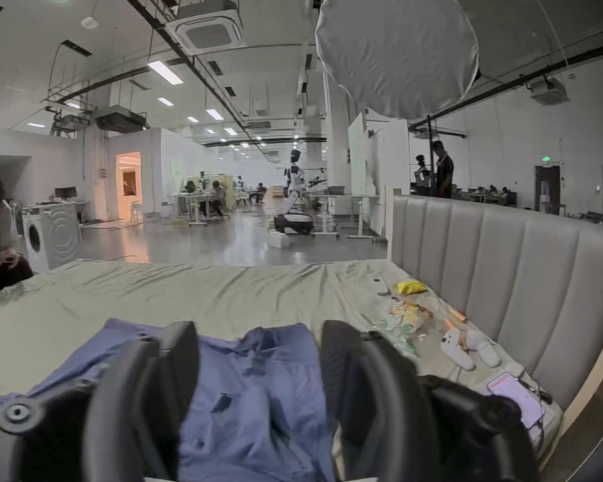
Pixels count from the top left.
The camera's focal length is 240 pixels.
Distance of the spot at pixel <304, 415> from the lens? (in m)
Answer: 0.37
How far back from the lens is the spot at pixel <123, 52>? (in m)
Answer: 3.94
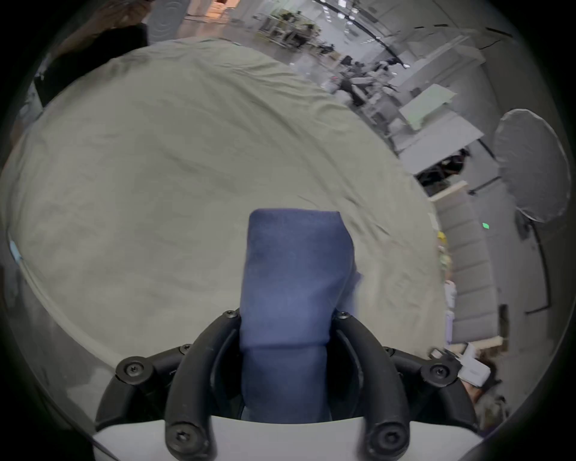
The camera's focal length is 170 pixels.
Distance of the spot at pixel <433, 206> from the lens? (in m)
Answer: 1.08
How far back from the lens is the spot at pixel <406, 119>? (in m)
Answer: 2.67
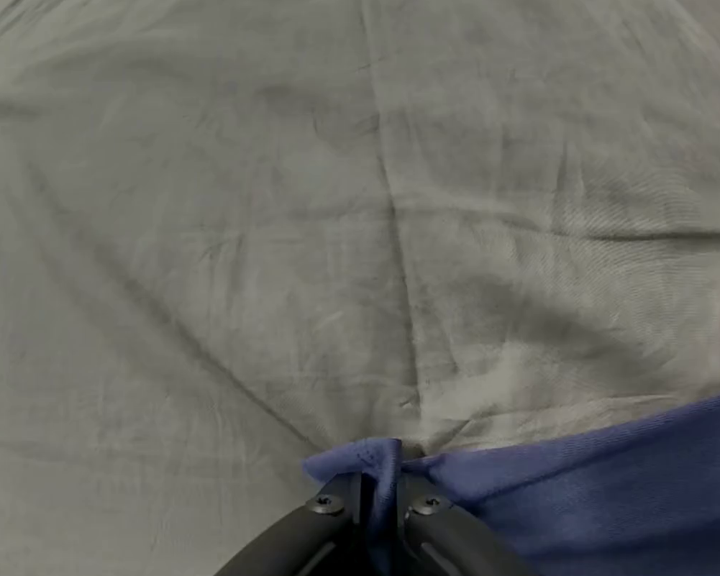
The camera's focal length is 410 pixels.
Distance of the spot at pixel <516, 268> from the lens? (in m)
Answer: 0.11
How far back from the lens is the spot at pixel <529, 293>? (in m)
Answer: 0.11
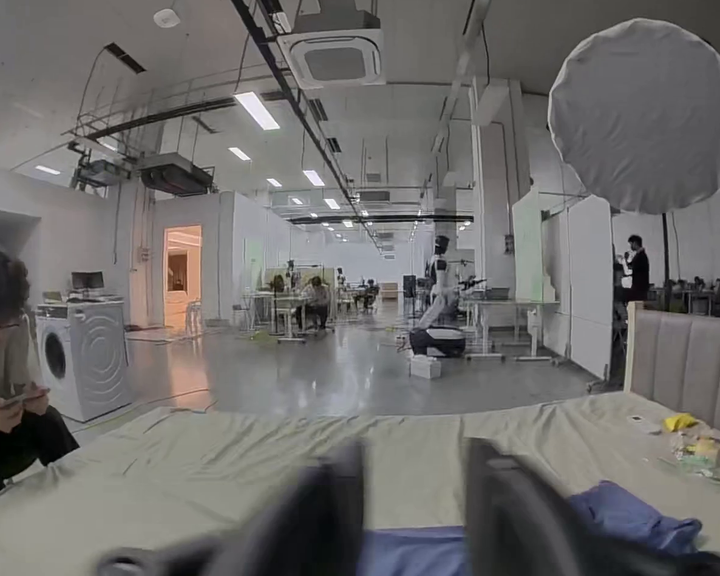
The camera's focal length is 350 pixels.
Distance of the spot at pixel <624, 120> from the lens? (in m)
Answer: 0.96
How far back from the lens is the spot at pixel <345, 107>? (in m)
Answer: 7.52
